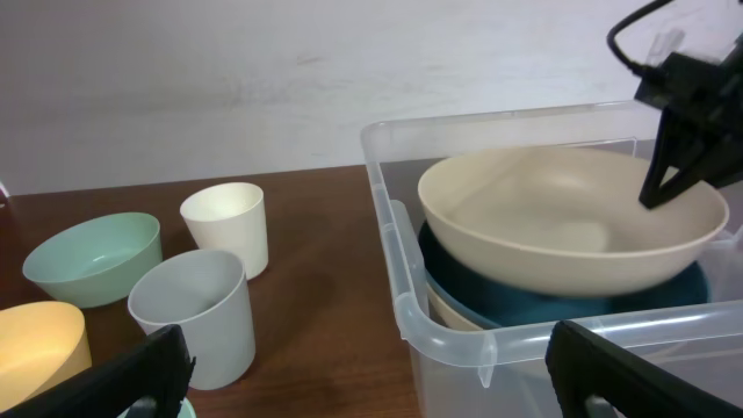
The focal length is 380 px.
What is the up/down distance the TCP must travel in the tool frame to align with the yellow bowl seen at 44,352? 16.8 cm down
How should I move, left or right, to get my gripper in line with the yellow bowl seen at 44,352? left
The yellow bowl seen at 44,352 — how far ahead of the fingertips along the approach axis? 15.2 cm
